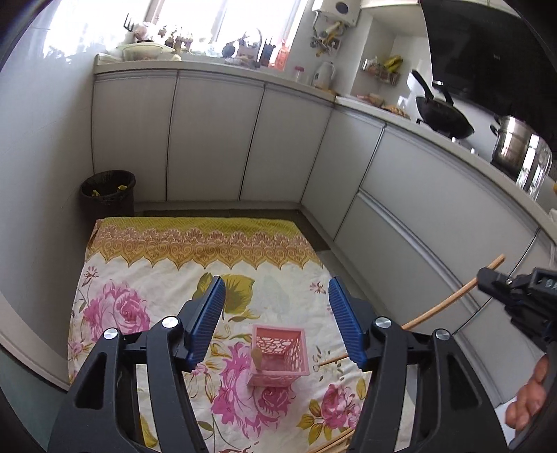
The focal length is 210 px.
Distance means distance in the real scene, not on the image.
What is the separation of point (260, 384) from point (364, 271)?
769 mm

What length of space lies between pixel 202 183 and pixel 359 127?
32.30 inches

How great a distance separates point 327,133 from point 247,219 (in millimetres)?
759

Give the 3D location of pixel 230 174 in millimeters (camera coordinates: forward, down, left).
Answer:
(1066, -276, 251)

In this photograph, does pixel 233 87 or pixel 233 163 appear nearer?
pixel 233 87

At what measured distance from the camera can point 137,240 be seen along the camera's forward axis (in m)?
0.443

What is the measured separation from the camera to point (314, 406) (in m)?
0.268

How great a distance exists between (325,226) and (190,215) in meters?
0.729

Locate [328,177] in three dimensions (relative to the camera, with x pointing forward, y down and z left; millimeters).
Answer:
(1114, -269, -267)

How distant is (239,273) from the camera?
47.9 cm

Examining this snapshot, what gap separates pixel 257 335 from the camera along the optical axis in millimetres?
288

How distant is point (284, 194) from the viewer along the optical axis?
129.5 centimetres

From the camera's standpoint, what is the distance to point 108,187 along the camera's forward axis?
0.723 m

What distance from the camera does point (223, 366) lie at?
0.983ft

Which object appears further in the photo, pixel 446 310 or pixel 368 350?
pixel 446 310

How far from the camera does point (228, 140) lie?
0.947 meters

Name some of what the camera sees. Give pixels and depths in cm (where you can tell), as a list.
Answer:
- chopstick (449, 300)
- pink perforated utensil basket (279, 355): 33.8 cm
- wok (446, 118): 62.1 cm
- dark waste bin (108, 193)
- floral cloth (139, 279): 37.1 cm

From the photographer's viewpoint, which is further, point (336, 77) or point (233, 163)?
point (336, 77)
